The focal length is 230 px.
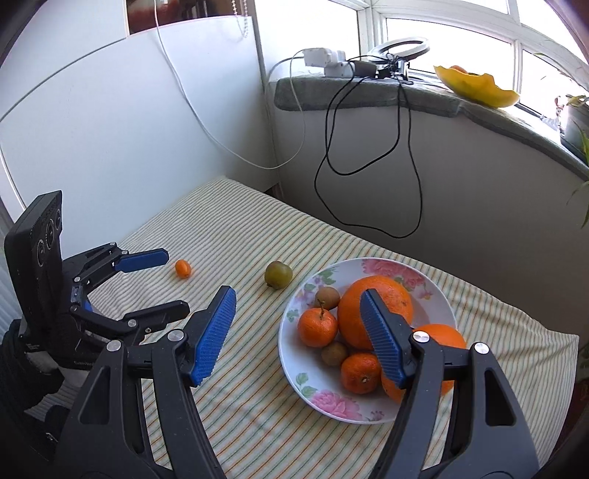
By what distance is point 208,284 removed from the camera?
0.941 feet

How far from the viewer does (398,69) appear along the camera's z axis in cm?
40.7

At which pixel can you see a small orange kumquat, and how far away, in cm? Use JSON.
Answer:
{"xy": [183, 267], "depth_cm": 29.4}

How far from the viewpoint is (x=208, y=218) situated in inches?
15.54

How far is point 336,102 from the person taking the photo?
390 mm

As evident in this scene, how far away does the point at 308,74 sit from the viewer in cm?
44.8

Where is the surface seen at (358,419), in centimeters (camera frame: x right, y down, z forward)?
(4.9, 14.8, 13.0)

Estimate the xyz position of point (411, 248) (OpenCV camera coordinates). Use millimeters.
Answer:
(274, 38, 491)

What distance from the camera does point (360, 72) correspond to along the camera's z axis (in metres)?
0.386

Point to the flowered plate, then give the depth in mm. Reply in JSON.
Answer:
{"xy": [440, 295], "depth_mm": 199}

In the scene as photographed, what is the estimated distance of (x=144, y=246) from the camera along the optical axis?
1.169 feet

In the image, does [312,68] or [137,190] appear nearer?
[137,190]

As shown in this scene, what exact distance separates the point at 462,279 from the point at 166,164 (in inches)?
28.15

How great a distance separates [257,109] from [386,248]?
0.487m

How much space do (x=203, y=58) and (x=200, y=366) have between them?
53.2cm

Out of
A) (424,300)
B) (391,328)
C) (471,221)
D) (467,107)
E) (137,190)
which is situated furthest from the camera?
(137,190)

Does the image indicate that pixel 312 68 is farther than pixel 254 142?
No

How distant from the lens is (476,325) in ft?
0.617

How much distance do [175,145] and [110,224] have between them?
216mm
